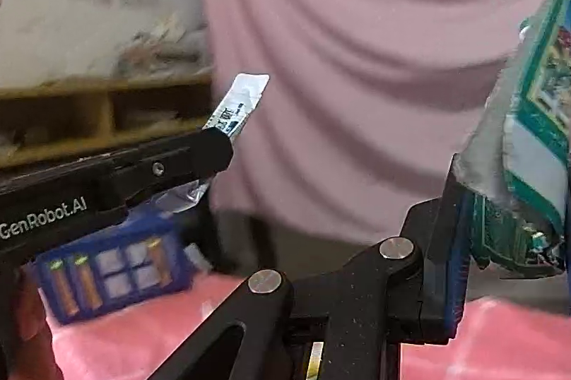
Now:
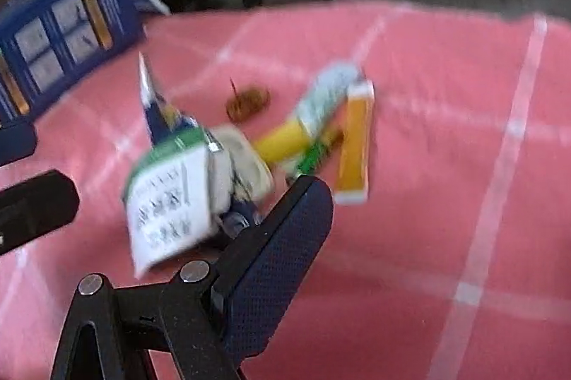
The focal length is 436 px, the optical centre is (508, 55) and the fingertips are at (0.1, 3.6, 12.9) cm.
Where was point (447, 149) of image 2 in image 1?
out of view
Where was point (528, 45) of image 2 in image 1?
[473, 318]
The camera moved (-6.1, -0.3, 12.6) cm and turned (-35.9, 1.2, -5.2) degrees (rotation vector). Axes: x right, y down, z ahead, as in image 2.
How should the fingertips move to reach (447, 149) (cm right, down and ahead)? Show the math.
Same point in image 1: out of view, so can't triangulate
Estimated depth ≈ 20.5 cm
Right of the camera = (x − centre x) × depth ÷ focal length = (447 − 508) × 20.5 ÷ 436 = -2.9 cm
Down from the camera = (y − centre y) × depth ÷ focal length = (149 − 55) × 20.5 ÷ 436 = 4.4 cm
From the fingertips = (right, down, depth) − fingertips = (-2.9, 4.4, 20.5) − (0.1, 3.6, 12.9) = (-3.0, 0.8, 7.6) cm
Between the fingers? no
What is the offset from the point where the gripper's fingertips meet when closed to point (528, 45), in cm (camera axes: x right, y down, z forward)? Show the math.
Same point in image 1: (473, 318)
Lens distortion: too large to triangulate
Estimated depth ≈ 27.8 cm
Right of the camera = (x − centre x) × depth ÷ focal length = (528 − 508) × 27.8 ÷ 436 = 1.3 cm
Down from the camera = (y − centre y) × depth ÷ focal length = (45 − 55) × 27.8 ÷ 436 = -0.6 cm
From the fingertips = (right, down, depth) − fingertips = (1.3, -0.6, 27.8) − (0.1, 3.6, 12.9) = (1.2, -4.2, 14.9) cm
Between the fingers? no
